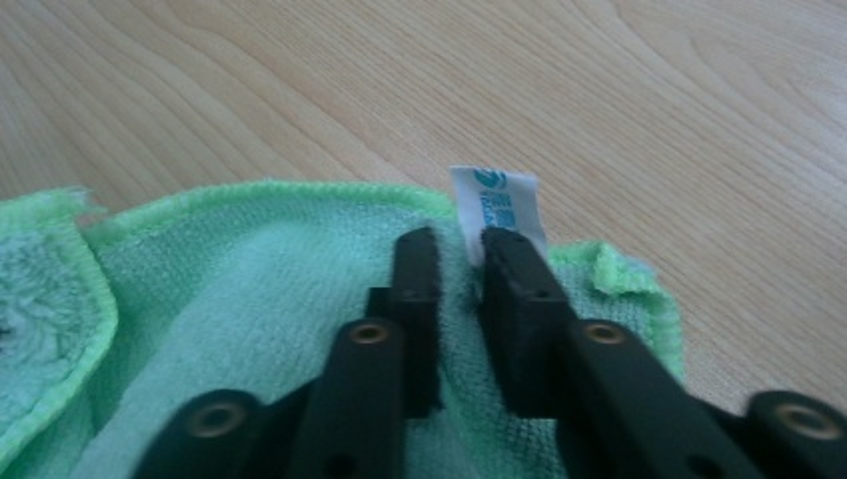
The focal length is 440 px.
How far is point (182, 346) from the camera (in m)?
0.08
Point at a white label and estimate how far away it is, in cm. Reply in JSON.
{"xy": [494, 200], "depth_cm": 9.7}
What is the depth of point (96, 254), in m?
0.09
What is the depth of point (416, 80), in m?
0.15
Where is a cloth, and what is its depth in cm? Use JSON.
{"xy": [248, 270], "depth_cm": 9.4}
